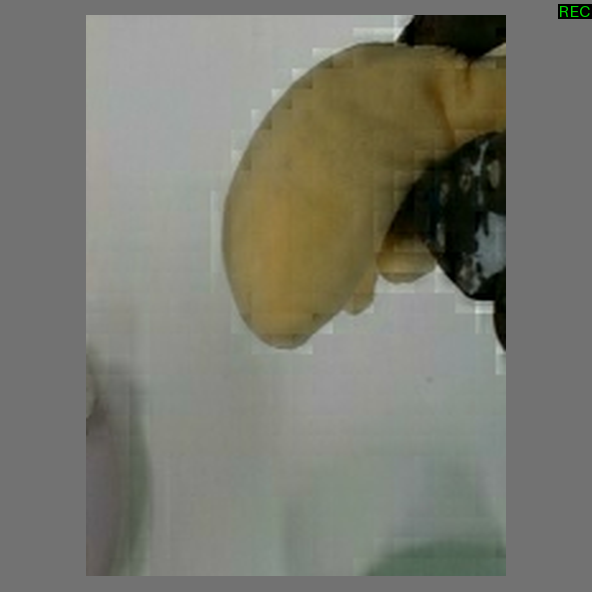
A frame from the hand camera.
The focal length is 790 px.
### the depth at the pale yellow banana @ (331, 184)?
15.9 cm

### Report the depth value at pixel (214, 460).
43.6 cm

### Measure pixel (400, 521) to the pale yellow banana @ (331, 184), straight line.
31.6 cm

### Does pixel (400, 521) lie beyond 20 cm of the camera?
yes

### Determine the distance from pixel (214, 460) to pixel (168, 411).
3.7 cm

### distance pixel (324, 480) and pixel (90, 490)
12.8 cm

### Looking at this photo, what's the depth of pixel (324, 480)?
43.5 cm

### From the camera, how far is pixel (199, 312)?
43.2 cm

